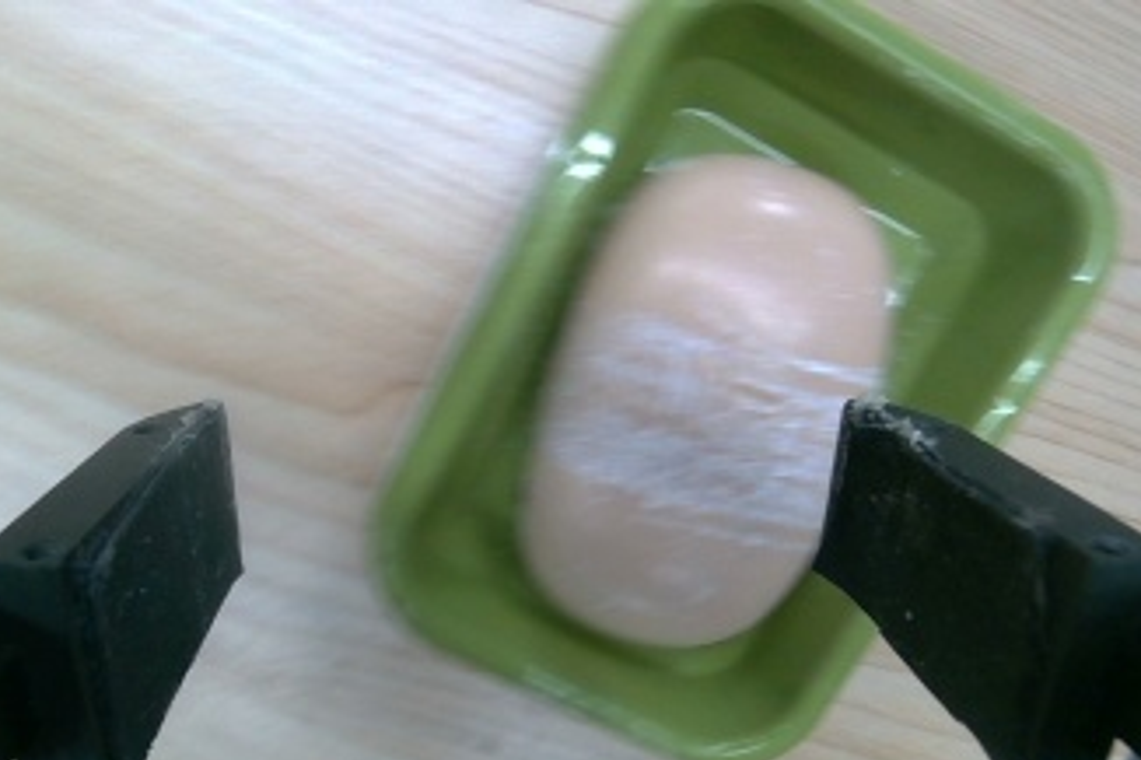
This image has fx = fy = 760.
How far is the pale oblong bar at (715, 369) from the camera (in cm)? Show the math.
Actual size ≈ 8.3 cm
Edge pixels: (615, 636), (792, 167)
Apparent size = sqrt((792 - 615)^2 + (636 - 167)^2) = 501 px
Depth = focal length * actual size / apparent size = 760 * 8.3 / 501 = 12.6 cm
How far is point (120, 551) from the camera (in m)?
0.07
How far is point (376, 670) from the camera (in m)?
0.17
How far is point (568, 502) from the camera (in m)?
0.13
